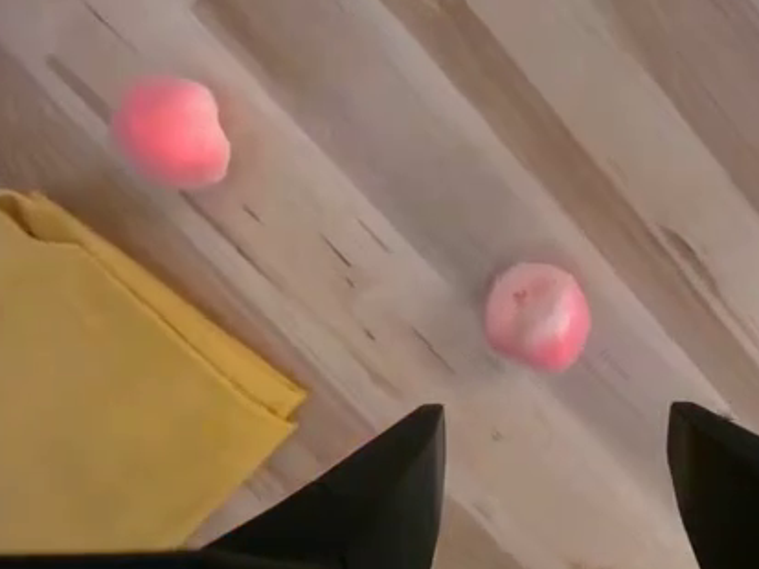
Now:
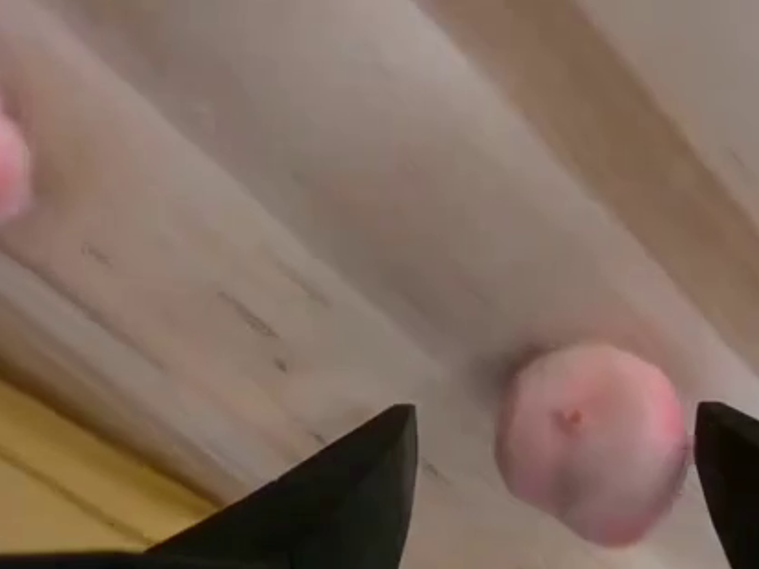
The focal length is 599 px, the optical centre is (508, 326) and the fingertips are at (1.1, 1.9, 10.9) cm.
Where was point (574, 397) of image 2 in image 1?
[524, 285]
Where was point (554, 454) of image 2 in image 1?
[512, 314]
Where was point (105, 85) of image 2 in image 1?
[273, 114]
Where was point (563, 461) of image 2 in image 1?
[516, 318]
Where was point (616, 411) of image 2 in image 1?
[546, 293]
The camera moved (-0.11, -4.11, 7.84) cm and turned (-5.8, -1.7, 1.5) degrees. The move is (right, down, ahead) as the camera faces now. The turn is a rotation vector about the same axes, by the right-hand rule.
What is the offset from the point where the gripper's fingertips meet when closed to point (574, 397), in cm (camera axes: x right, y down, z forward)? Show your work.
Same point in image 1: (524, 285)
Lens distortion: small
Without the rotation = (524, 285) rotated by (5.8, 1.7, -1.5) degrees = (540, 223)
Parallax in y = 223 - 397 = -174 px
Pixels from centre = 223 - 326 = -103 px
Depth = (focal length × move down - pixels from centre × move ahead) / parallax = (599 × (-4.11) - (-103) × 7.84) / (-174) = (-2461.89 - (-807.52)) / (-174) = -1654.37 / (-174) = 9.5 cm
Right of the camera = (x - centre x) × depth / focal length = (574 - 508) × 9.5 / 599 = 1.0 cm
Down from the camera = (y - centre y) × depth / focal length = (397 - 326) × 9.5 / 599 = 1.1 cm
Offset = (right, down, depth) - fingertips = (1.0, 1.1, 9.5) - (1.1, 1.9, 10.9) = (-0.1, -0.8, -1.4) cm
Between the fingers? maybe
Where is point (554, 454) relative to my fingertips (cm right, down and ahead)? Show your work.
Same point in image 1: (512, 314)
Lens distortion: small
Without the rotation = (512, 314) rotated by (5.8, 1.7, -1.5) degrees = (529, 253)
Parallax in y = 253 - 454 = -201 px
Pixels from centre = 253 - 326 = -73 px
Depth = (focal length × move down - pixels from centre × move ahead) / parallax = (599 × (-4.11) - (-73) × 7.84) / (-201) = (-2461.89 - (-572.32)) / (-201) = -1889.57 / (-201) = 9.4 cm
Right of the camera = (x - centre x) × depth / focal length = (554 - 508) × 9.4 / 599 = 0.7 cm
Down from the camera = (y - centre y) × depth / focal length = (454 - 326) × 9.4 / 599 = 2.0 cm
Offset = (right, down, depth) - fingertips = (0.7, 2.0, 9.4) - (1.1, 1.9, 10.9) = (-0.4, 0.1, -1.5) cm
Between the fingers? yes
